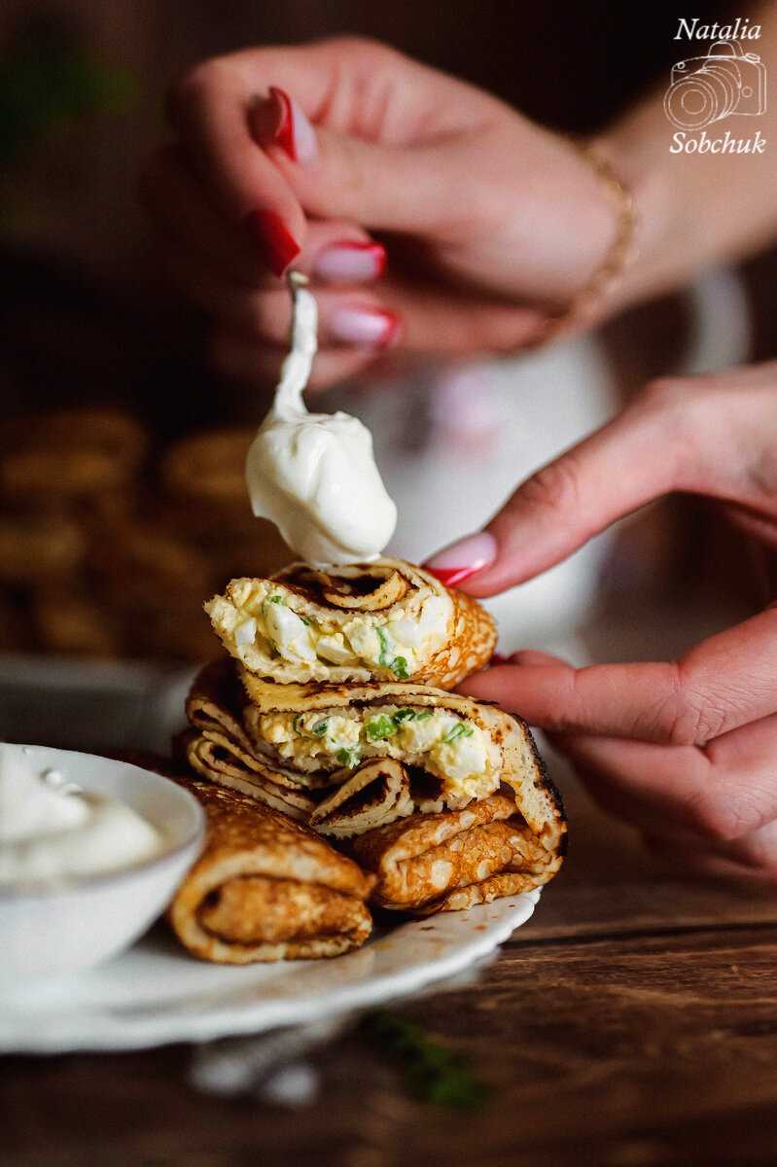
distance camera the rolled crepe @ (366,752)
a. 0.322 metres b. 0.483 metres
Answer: a. 0.322 metres
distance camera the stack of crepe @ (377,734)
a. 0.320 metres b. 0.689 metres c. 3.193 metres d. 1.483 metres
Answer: a. 0.320 metres
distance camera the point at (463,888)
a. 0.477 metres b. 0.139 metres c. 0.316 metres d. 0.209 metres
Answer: c. 0.316 metres
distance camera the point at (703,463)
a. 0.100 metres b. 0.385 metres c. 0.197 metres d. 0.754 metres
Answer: b. 0.385 metres
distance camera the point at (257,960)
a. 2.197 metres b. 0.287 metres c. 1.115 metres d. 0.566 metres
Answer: b. 0.287 metres
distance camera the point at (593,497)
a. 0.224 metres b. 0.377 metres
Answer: b. 0.377 metres
